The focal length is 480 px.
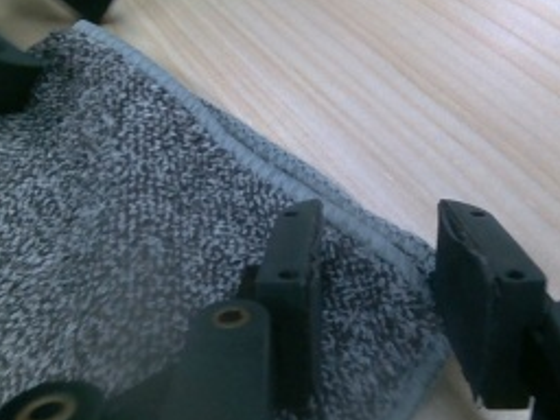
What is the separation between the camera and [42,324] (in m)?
0.098

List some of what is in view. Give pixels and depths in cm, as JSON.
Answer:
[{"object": "towel", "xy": [73, 202], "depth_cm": 11.6}]

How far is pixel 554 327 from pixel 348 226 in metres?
0.047

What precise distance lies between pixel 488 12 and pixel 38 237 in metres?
0.150

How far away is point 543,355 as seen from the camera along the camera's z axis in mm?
63

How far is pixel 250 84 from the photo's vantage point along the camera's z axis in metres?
0.152

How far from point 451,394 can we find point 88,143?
0.107m

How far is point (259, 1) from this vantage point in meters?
0.174

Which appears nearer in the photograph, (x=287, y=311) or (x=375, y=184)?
(x=287, y=311)

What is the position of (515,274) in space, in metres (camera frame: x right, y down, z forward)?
(0.035, 0.009, 0.066)

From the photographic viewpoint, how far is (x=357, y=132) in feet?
0.446

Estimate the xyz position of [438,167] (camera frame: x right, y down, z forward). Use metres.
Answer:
(0.043, -0.012, 0.125)

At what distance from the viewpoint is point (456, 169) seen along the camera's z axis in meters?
0.124

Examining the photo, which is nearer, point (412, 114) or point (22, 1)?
point (412, 114)

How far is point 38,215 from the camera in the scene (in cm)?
11.4

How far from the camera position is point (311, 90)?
0.147 metres

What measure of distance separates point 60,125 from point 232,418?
11.2 cm

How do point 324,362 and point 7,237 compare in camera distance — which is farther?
point 7,237
